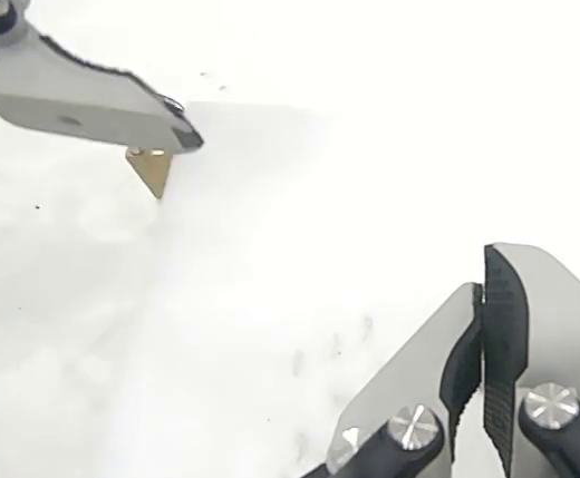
how far away is pixel x=339, y=216 from the camera in this shot
A rough figure will do. Spell it out.
two hundred eighty-seven millimetres
In this picture, how far from the camera is pixel x=428, y=303? A rough figure will do. Spell it out.
two hundred thirty-six millimetres
Compare the depth of pixel x=406, y=282 and pixel x=547, y=5. Which is farther?
pixel x=547, y=5
Seen from the camera, which is farther off, pixel x=296, y=108 or pixel x=259, y=28?
pixel x=259, y=28
Please tell me the depth of pixel x=244, y=122 as seen from the camera. A rough figure will do. Spell it out.
three hundred fifty-nine millimetres
what's the real distance pixel x=406, y=282 to pixel x=296, y=108
A rough figure will do. Spell it out.
one hundred fifty-six millimetres
